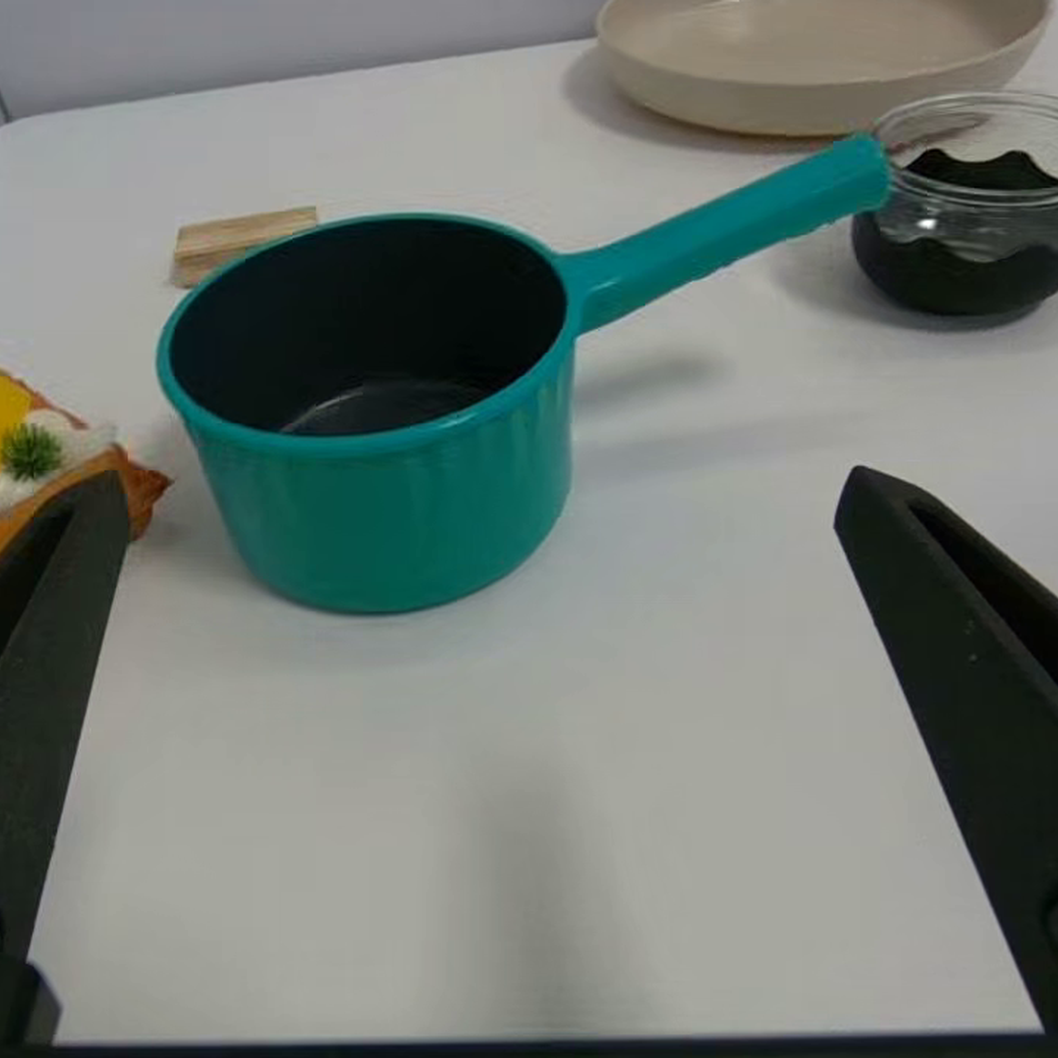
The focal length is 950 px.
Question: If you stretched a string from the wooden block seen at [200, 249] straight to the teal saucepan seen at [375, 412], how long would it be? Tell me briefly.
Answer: roughly 139 mm

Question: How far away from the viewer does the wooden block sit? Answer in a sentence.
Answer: The camera is 399 mm from the wooden block.

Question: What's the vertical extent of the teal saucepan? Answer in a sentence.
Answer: It's 76 mm tall.

